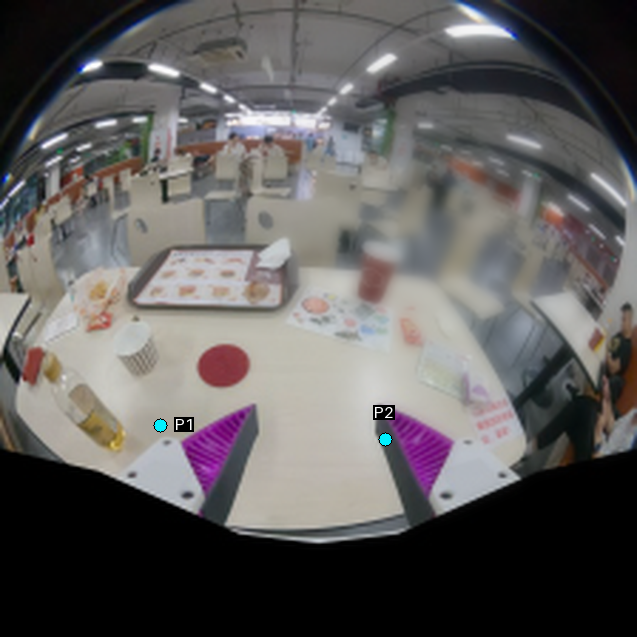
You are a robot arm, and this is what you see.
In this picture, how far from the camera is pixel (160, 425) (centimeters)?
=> 28.2
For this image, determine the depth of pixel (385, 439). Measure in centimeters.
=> 11.9
